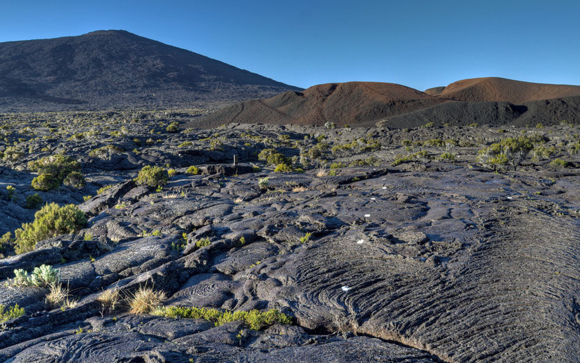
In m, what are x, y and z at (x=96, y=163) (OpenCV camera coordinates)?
(-17.70, -1.63, 30.58)

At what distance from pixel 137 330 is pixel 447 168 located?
58.7 ft

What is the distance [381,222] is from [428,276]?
3.37 m

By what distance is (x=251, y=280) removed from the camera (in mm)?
6729

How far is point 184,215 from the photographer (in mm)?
11903

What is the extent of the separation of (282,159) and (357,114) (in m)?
44.6

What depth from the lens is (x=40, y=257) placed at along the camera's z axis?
8269 mm

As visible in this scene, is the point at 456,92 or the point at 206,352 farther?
the point at 456,92

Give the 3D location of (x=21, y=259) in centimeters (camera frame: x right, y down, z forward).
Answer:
(-643, 186, 801)

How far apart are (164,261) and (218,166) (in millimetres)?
11540

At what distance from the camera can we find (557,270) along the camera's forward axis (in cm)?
620

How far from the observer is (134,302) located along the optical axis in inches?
243

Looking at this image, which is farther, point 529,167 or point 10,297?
point 529,167

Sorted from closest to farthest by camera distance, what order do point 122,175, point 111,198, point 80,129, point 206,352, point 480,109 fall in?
point 206,352, point 111,198, point 122,175, point 80,129, point 480,109

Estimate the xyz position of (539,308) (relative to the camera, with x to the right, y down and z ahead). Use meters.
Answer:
(3.86, 1.97, 5.09)

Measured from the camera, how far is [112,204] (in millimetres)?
14434

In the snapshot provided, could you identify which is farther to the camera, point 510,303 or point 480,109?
point 480,109

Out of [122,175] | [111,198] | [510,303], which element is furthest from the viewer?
[122,175]

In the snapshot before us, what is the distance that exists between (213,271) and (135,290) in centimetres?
166

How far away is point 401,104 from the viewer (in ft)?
233

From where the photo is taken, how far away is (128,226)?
1126 centimetres

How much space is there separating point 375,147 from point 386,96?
3783 cm

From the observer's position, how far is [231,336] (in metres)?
4.90
